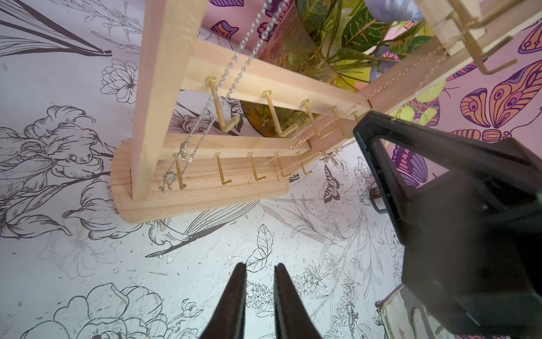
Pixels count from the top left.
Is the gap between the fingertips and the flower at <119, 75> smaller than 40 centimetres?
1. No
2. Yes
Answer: 2
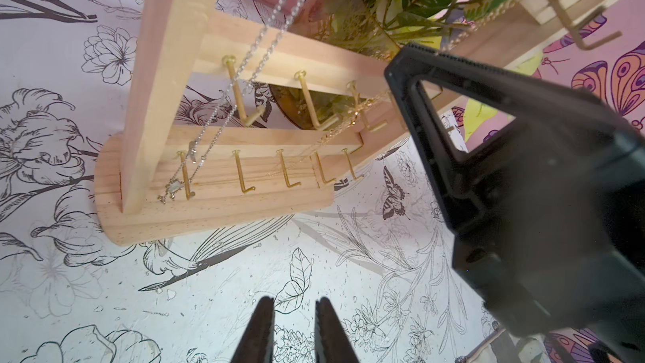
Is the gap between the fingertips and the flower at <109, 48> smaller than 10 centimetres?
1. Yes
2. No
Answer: 2
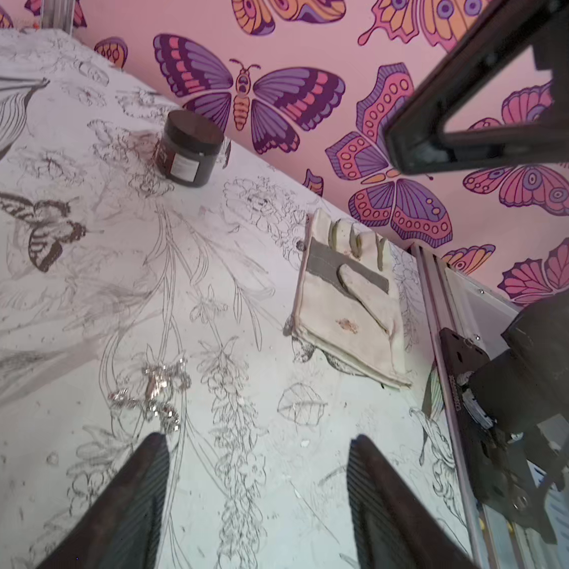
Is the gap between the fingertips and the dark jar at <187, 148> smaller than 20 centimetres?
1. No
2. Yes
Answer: 1
